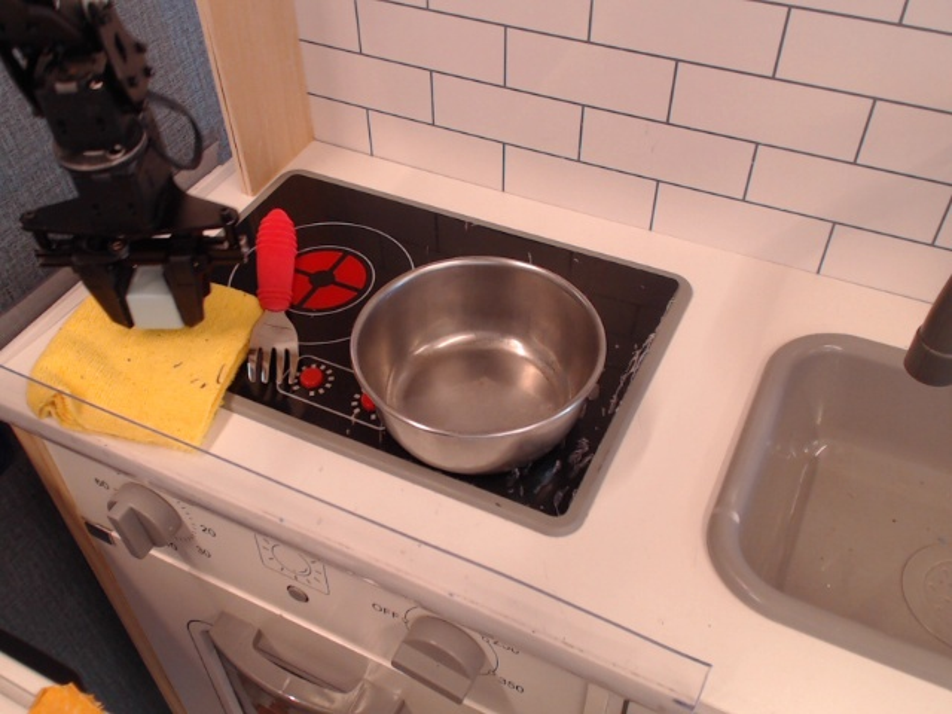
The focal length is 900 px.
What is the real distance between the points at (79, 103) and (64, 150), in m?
0.03
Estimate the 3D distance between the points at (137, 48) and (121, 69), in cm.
3.1
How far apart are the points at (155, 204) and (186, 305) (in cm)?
5.7
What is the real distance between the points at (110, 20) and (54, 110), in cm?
4.6
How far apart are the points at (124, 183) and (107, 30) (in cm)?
7.3
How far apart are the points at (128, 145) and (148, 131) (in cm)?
2.9
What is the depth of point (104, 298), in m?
0.46
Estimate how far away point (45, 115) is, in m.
0.38
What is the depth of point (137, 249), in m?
0.44
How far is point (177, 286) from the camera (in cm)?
44.9
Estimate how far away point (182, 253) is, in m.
0.44
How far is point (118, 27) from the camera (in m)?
0.37
